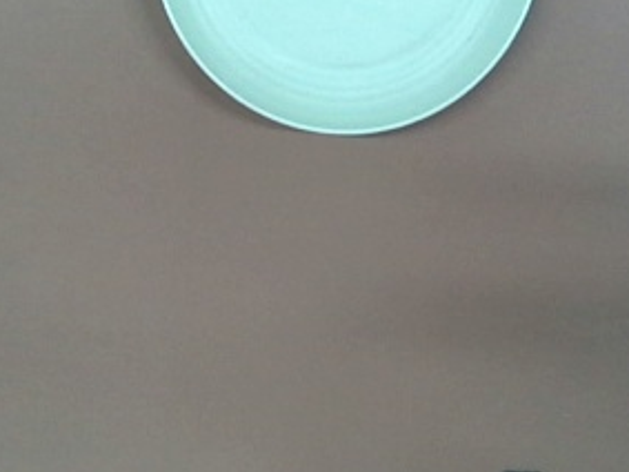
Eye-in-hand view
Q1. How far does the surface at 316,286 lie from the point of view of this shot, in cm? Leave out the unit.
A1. 57.4

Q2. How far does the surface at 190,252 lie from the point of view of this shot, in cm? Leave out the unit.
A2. 56.6

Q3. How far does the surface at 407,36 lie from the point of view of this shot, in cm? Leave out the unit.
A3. 51.8

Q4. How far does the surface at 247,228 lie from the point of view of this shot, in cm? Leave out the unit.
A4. 56.1

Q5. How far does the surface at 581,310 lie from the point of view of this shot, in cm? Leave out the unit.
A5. 58.2

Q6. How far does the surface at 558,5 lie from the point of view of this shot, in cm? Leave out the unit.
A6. 52.0

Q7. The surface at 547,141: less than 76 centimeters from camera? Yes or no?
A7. Yes.

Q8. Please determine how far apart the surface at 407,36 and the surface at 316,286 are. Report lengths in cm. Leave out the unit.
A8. 17.3

